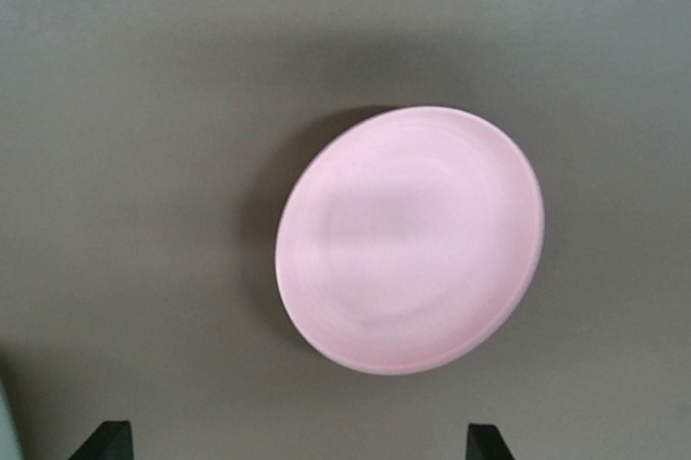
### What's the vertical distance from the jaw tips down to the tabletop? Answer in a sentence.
The tips are 24.7 centimeters up.

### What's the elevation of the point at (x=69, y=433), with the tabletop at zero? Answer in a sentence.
Its height is 0.0 centimeters.

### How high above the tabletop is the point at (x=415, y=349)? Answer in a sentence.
It's 1.9 centimeters up.

